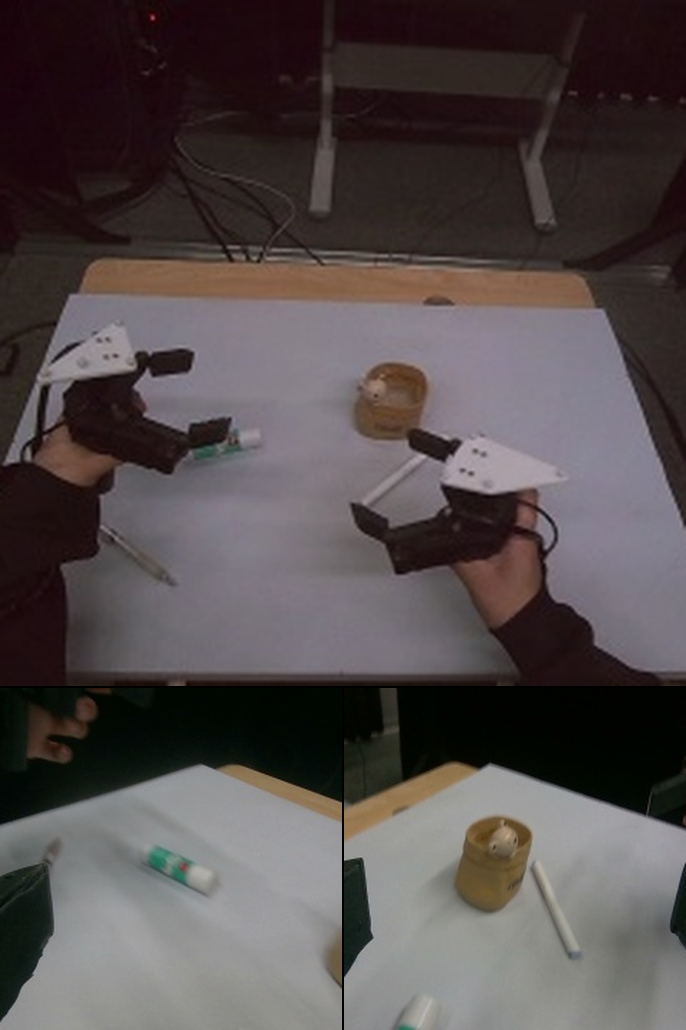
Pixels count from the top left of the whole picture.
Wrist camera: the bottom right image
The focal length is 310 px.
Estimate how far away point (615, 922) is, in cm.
35.5
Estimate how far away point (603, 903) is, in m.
0.377
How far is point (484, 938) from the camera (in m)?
0.317
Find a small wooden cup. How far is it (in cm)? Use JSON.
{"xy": [494, 865], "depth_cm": 31.0}
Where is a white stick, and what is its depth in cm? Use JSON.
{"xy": [555, 906], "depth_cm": 34.9}
